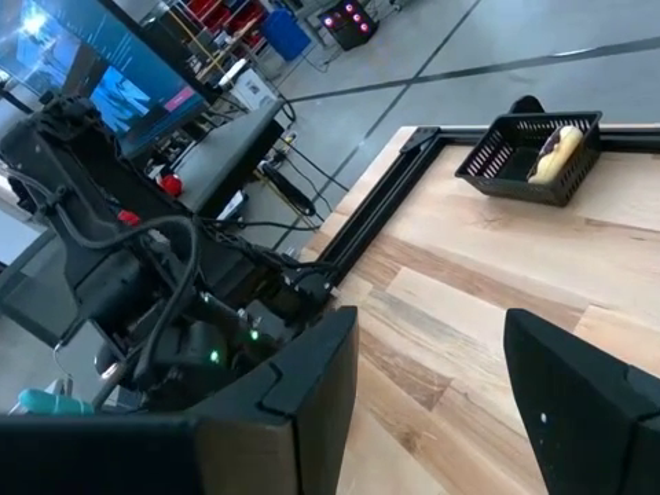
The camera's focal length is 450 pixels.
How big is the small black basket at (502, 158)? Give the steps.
Actual size ≈ 16.1 cm
Opposite edges: (466, 158), (597, 158)
Size in pixels = 597 − 466 = 131 px
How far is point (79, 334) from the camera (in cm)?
122.7
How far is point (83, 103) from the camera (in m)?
0.482
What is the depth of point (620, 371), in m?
0.072
